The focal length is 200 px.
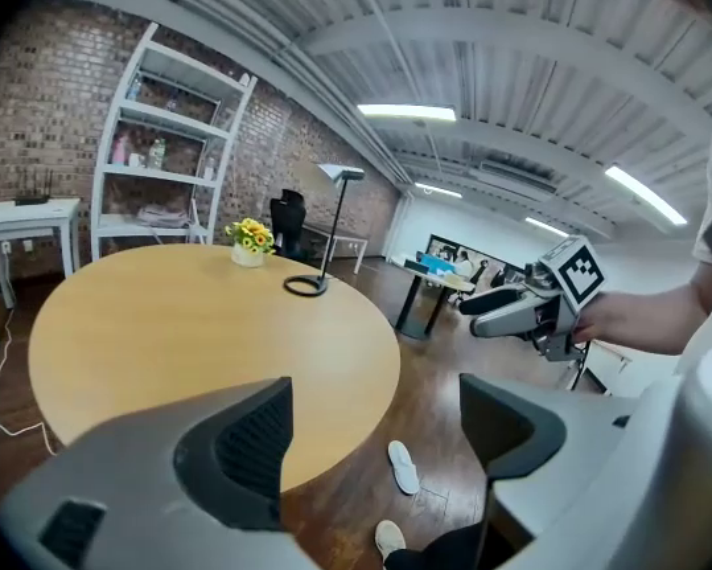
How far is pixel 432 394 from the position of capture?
148.1 cm

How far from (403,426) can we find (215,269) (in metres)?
1.363

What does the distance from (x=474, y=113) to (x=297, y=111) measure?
2577mm

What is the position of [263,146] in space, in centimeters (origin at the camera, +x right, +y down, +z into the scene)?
(-126.8, -184.8, 224.0)

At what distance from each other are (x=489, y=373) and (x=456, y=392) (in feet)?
2.505

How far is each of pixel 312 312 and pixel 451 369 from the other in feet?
6.188

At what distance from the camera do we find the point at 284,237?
236.9 cm

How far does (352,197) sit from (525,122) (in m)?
3.559

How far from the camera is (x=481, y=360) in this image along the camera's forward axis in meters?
2.219

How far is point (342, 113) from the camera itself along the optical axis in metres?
2.554

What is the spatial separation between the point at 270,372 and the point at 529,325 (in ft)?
1.376

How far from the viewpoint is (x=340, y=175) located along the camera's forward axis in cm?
65.2

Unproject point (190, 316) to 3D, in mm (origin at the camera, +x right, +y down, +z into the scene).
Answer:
(-390, 76, 399)

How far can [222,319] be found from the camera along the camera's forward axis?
1.439 feet

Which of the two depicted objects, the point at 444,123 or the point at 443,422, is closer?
the point at 443,422

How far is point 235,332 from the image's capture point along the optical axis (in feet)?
1.366

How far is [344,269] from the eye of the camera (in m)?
4.288

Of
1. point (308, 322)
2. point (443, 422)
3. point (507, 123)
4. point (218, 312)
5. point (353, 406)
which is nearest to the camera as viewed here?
point (353, 406)

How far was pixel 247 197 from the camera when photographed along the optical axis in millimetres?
2440

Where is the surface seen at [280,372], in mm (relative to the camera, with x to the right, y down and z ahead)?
(-148, 169, 362)

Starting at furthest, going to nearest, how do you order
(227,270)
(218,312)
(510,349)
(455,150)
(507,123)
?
(455,150), (510,349), (507,123), (227,270), (218,312)

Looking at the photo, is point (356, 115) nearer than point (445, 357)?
No
